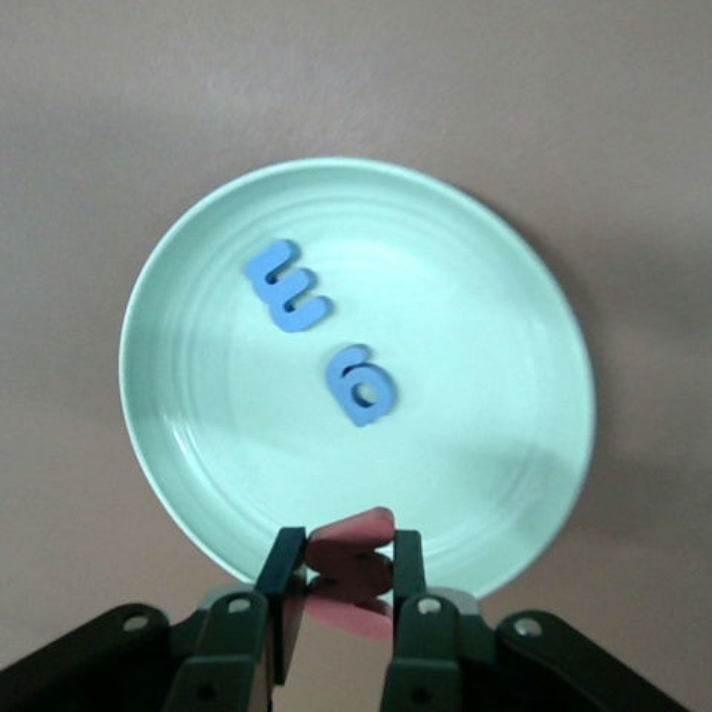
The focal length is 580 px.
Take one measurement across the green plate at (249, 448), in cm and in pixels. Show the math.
Physical size ≈ 19.6 cm
Opposite edges: (121, 356), (591, 389)
Apparent size = √((591 - 121)² + (389 - 356)²) = 471 px
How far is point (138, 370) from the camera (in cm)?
25.7
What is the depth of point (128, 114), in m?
0.249
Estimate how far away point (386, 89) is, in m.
0.225
